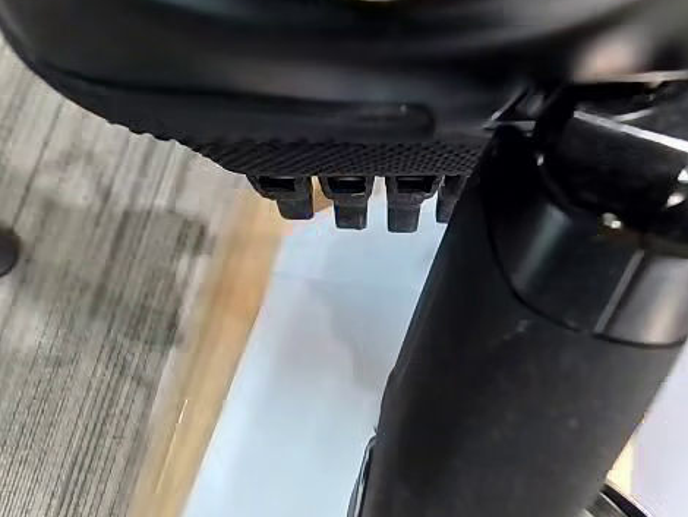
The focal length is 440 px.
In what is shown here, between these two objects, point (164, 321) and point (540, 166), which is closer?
point (540, 166)

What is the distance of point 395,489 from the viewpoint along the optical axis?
0.081 metres

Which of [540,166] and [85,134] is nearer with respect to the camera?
[540,166]

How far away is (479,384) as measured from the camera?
0.209 ft

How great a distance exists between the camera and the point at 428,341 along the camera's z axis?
7.0cm

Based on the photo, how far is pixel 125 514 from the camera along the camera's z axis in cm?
52.6

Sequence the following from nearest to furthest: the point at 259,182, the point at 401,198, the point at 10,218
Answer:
the point at 259,182, the point at 401,198, the point at 10,218

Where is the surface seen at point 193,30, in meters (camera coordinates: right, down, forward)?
(-0.016, -0.025, 0.050)

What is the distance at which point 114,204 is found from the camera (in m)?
0.516

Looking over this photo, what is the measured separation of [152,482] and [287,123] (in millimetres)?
590

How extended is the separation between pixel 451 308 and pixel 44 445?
55.9 centimetres

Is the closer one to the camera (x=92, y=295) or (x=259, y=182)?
(x=259, y=182)

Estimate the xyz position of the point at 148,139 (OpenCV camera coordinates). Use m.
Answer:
(-0.219, -0.134, 0.531)

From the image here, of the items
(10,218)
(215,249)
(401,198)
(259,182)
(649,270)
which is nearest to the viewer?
(649,270)

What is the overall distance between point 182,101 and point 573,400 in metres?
0.066

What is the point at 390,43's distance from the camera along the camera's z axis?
1.90 inches

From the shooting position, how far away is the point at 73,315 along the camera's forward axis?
498mm

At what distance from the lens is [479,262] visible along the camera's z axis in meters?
0.060

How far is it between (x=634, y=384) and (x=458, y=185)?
0.091 m

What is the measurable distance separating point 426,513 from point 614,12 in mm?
78

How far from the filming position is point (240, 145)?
0.084 meters

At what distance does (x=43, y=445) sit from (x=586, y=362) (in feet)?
1.875

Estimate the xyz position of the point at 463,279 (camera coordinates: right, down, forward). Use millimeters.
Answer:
(17, 3, 63)
